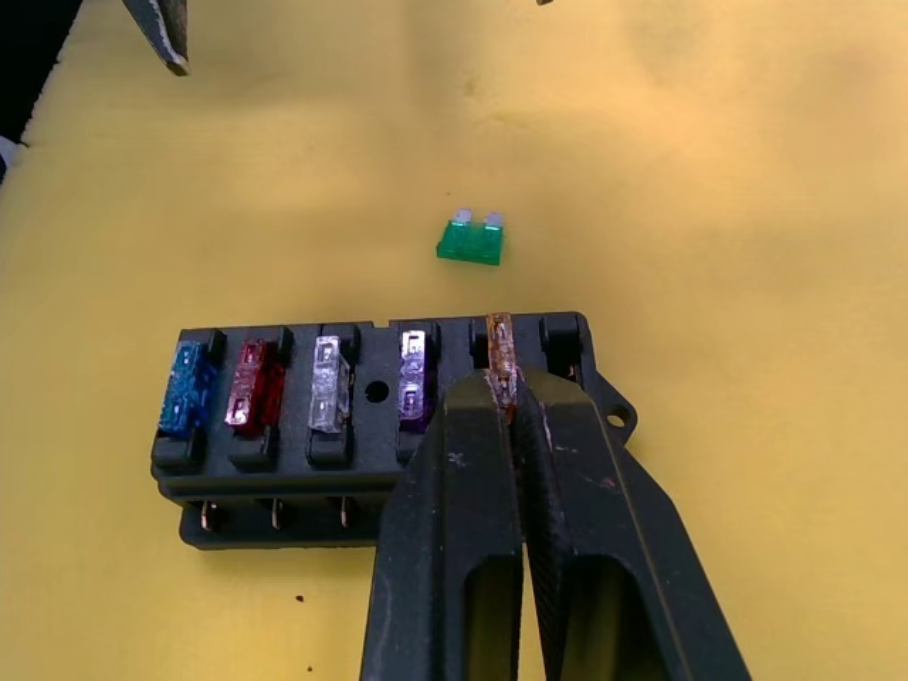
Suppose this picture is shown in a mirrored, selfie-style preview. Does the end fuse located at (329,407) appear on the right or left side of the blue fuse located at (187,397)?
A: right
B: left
B
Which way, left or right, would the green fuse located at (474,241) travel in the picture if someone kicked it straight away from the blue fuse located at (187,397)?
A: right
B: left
A
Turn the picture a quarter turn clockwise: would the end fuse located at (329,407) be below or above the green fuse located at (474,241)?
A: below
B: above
B
